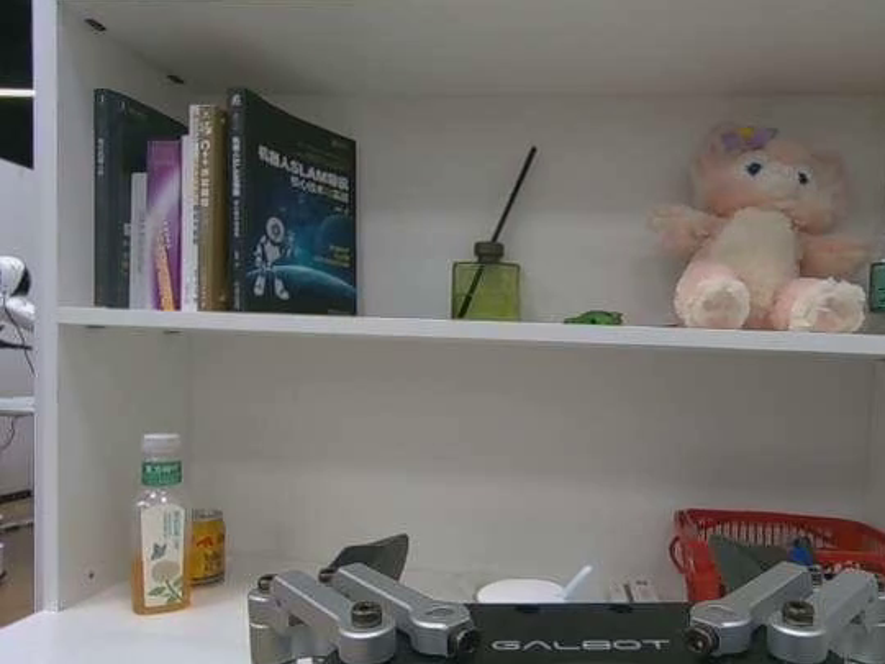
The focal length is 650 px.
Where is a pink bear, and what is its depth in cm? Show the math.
Pixel: (766, 266)
Opposite edges: (651, 224), (828, 230)
Size in pixels = √((828 - 651)² + (230 - 224)²) = 177 px
Real size ≈ 21.6 cm
Distance from the camera = focal length × real size / size in pixels = 650 × 21.6 / 177 = 79.3 cm
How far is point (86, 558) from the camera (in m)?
0.763
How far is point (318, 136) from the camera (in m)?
0.838
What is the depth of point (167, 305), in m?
0.764
